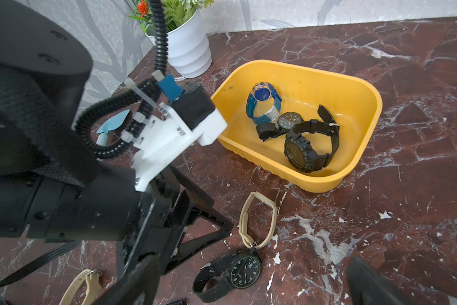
How far is the blue watch at pixel column 262, row 103 from the fingertips, broken down into sideways, up-down and forward-back?
-> right: 1.9 cm, up: 0.5 cm, forward: 31.9 cm
After a 5 cm push forward along its pointing axis, is the end effector still shy of the black watch at pixel column 244, row 271?
A: No
B: Yes
-> B
Before approaching the black watch at pixel column 244, row 271, how far must I move horizontally and vertically to be lined up?
A: left: 0.9 cm, up: 12.9 cm
B: left: 0.9 cm, down: 12.9 cm
-> B
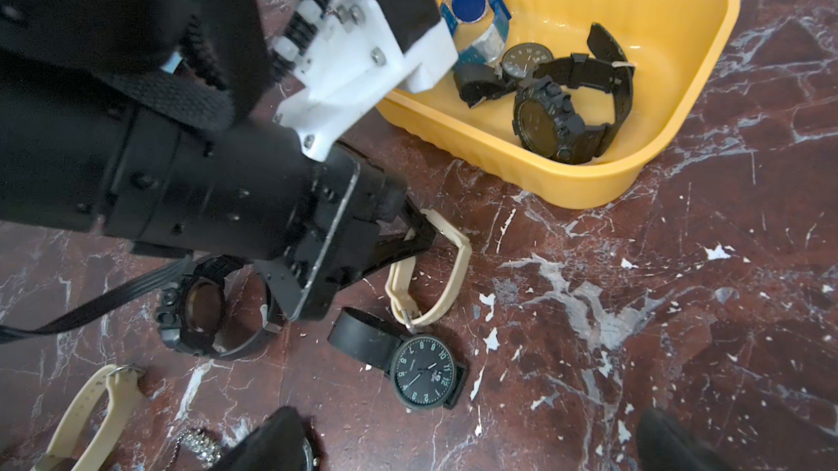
How far is the yellow box at pixel column 728, row 1 from the fingertips, broken down into sideways, up-down and forward-back?
A: right: 14.1 cm, down: 10.8 cm, forward: 15.6 cm
B: right: 14.1 cm, up: 10.8 cm, forward: 15.6 cm
C: left: 14.1 cm, down: 10.8 cm, forward: 15.6 cm
D: left: 14.1 cm, up: 10.8 cm, forward: 15.6 cm
-> B
After a 25 cm push forward along its pointing axis, is the end effector still shy of the cream strap at pixel column 428, row 268?
A: Yes
B: No
-> B
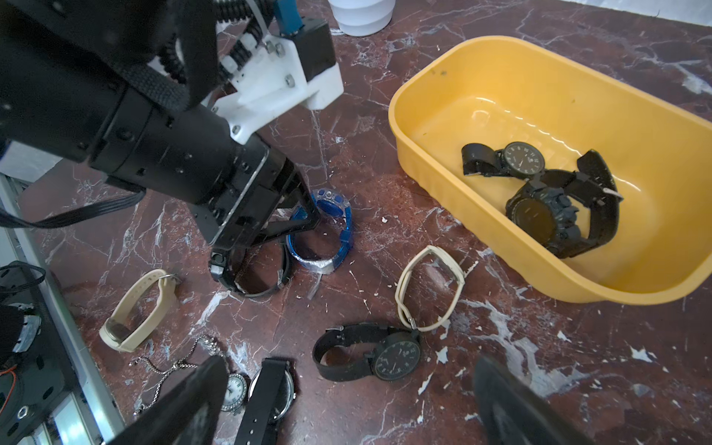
How far is the black-strapped watch at pixel column 273, row 389 from the fingertips, broken down into sideways, up-down and forward-back?
A: right: 6.0 cm, down: 11.2 cm, forward: 6.2 cm
B: left: 6.0 cm, down: 11.2 cm, forward: 6.2 cm
C: right: 6.0 cm, up: 11.2 cm, forward: 6.2 cm
D: left: 6.0 cm, up: 11.2 cm, forward: 6.2 cm
-> B
After a 60 cm push forward along its pointing axis, is the end effector still shy of the storage box at pixel column 481, row 69?
A: Yes
B: No
-> B
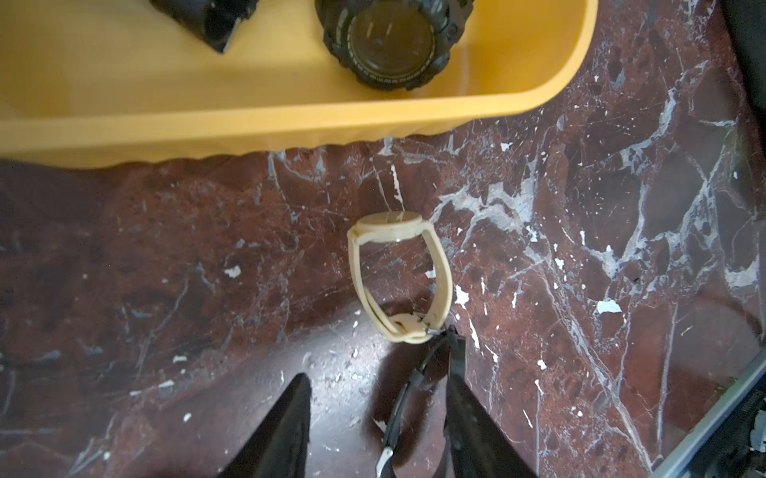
After a 10 cm push forward along its pointing axis, is the end effector still shy of the cream watch at pixel column 398, row 281?
A: Yes
B: No
-> B
